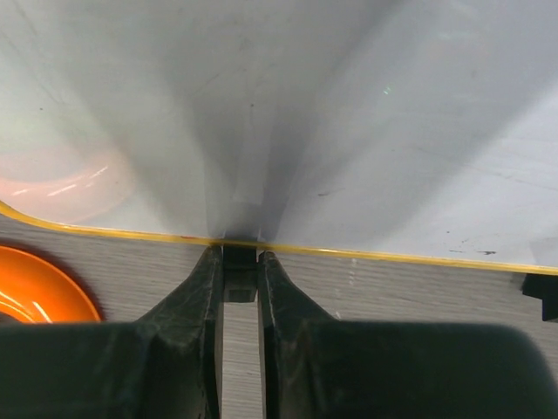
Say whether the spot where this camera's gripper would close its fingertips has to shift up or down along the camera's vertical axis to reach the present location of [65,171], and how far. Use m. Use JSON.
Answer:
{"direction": "up", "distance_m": 0.029}

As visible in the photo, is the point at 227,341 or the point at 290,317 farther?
the point at 227,341

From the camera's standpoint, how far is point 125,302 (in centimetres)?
17.3

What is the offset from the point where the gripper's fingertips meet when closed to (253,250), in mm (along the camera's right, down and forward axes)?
(5, -4, -8)

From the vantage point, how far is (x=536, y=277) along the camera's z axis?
177 mm

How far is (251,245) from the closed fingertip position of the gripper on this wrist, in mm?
12

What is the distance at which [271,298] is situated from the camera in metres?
0.094

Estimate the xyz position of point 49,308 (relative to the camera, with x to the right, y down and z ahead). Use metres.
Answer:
(-0.100, 0.043, 0.155)

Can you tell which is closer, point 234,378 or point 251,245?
point 251,245

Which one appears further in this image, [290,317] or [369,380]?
[290,317]

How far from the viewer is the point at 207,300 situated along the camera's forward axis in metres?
0.092

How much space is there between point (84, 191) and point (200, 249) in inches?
2.97

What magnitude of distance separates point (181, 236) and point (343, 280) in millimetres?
82

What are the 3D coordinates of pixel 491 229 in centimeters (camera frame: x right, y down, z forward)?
(5.7, 0.5, 10.6)

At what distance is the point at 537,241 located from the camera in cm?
11.2

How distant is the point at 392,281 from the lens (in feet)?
0.591

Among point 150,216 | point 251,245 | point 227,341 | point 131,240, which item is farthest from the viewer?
point 227,341

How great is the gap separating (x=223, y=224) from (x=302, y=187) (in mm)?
38

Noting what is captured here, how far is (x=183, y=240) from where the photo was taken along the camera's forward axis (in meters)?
0.142

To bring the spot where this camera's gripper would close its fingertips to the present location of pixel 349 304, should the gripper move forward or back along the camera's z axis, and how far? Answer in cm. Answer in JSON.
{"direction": "forward", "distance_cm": 3.4}

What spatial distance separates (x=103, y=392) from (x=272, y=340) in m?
0.039

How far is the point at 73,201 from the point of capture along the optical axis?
103mm

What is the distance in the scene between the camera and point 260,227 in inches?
4.61

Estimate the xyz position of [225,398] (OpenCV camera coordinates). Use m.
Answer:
(-0.029, 0.100, 0.197)

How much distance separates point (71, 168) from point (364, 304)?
144 millimetres

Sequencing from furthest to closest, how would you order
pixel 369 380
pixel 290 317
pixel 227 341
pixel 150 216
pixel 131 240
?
pixel 227 341
pixel 131 240
pixel 150 216
pixel 290 317
pixel 369 380
